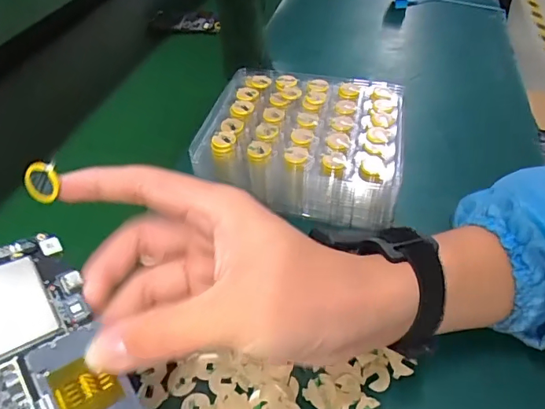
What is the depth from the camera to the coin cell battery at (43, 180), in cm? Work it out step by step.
Edges: (42, 161), (42, 204)
True size parallel to the image plane ≈ 2.2 cm
Apparent size = 204 - 161 = 43 px
Focal length ≈ 450 px
Depth = focal length * true size / apparent size = 450 * 2.2 / 43 = 23.0 cm
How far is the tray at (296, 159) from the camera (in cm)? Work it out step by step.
Edges: (189, 146), (402, 146)
True size parallel to the image plane ≈ 19.7 cm
Apparent size = 402 - 189 = 213 px
Depth = focal length * true size / apparent size = 450 * 19.7 / 213 = 41.6 cm
